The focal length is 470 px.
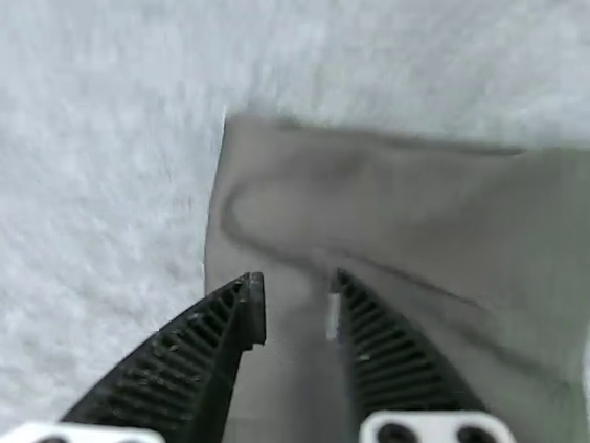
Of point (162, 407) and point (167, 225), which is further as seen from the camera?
point (167, 225)

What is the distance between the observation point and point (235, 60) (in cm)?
20.1

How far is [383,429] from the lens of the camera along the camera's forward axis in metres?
0.076

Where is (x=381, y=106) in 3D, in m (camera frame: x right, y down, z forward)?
(0.039, -0.051, 0.213)

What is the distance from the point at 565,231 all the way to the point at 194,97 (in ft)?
0.571

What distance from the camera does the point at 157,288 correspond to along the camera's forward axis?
0.203 metres

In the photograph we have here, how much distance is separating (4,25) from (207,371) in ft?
0.570

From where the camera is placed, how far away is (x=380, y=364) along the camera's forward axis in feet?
0.313

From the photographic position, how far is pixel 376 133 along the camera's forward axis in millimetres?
211

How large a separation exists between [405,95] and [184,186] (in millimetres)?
106

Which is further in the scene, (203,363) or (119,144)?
(119,144)

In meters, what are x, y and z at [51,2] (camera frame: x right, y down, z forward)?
(-0.099, -0.089, 0.189)

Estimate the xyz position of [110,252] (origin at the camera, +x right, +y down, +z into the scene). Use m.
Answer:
(-0.078, 0.013, 0.200)

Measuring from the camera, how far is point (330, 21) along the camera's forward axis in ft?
0.675

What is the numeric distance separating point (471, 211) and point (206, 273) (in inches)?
4.60

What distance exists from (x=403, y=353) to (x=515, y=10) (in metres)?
0.189

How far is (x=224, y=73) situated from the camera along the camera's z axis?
0.659ft

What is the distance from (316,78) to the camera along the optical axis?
20.7cm

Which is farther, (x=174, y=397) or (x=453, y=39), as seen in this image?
(x=453, y=39)

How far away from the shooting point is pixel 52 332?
198 mm

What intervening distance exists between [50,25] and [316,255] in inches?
5.64
